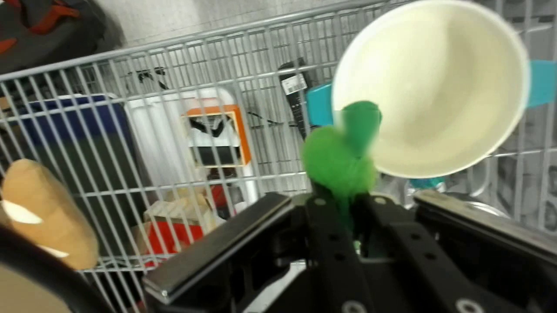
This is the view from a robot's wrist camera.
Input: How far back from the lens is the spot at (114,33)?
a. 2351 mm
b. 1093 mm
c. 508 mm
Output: b
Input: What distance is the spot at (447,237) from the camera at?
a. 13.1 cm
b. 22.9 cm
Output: a
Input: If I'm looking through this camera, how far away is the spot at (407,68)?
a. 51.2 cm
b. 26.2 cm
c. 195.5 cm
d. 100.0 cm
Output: b
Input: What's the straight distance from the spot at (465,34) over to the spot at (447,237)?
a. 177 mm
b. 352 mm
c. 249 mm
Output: a
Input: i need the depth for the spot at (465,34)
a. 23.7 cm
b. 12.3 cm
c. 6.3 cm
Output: a
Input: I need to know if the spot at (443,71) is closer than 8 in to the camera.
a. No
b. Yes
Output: a
